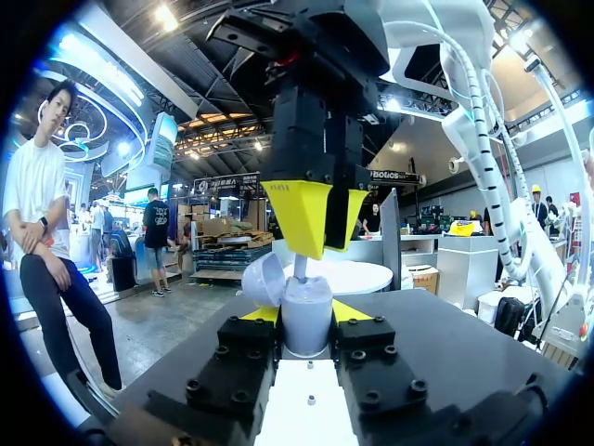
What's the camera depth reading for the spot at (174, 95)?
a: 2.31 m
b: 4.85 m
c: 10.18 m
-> a: 2.31 m
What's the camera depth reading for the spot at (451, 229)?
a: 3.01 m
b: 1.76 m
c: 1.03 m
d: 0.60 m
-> b: 1.76 m
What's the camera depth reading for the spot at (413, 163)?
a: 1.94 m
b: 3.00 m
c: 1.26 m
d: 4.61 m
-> d: 4.61 m
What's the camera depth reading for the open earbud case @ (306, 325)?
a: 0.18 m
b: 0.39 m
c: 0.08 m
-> c: 0.08 m
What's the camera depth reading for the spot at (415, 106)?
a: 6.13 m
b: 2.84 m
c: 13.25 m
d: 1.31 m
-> b: 2.84 m
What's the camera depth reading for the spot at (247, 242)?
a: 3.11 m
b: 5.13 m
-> a: 3.11 m
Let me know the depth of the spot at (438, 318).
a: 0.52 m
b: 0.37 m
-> b: 0.37 m
